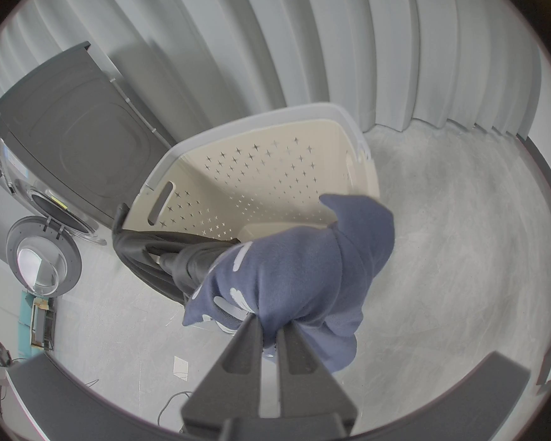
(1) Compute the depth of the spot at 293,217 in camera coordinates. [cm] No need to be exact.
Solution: Roughly 49 cm.
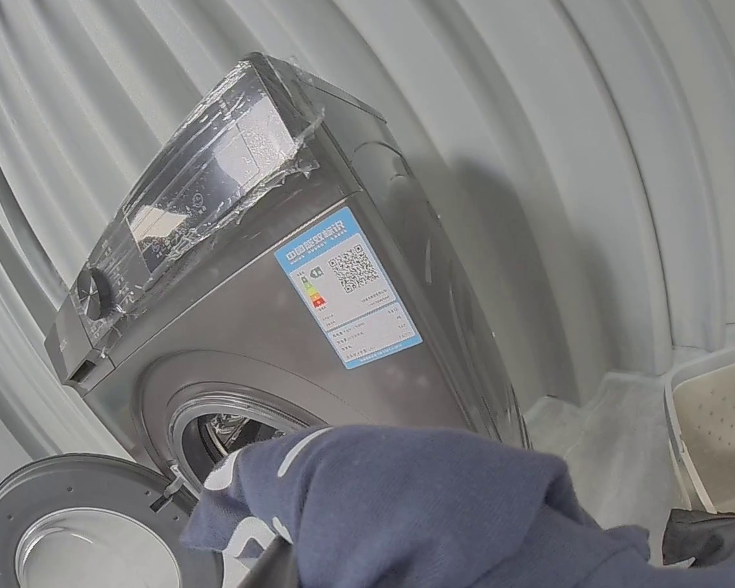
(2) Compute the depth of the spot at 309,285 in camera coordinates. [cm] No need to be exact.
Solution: Roughly 25 cm.
